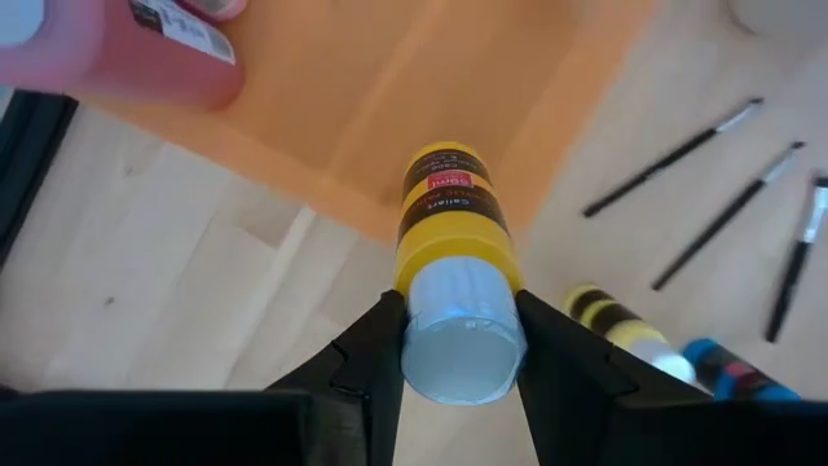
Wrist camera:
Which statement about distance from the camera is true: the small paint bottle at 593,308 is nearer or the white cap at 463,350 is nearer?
the white cap is nearer

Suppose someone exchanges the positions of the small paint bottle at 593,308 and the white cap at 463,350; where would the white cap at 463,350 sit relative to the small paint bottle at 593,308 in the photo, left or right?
right

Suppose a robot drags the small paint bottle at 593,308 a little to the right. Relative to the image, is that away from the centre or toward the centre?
away from the centre

